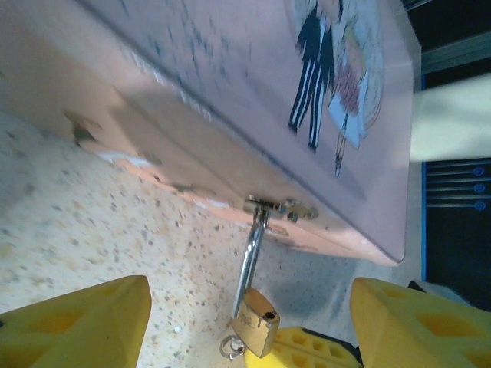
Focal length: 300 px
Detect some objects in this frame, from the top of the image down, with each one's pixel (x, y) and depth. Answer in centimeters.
1. pink box: [216, 104], 8.2 cm
2. brass padlock: [256, 324], 15.5 cm

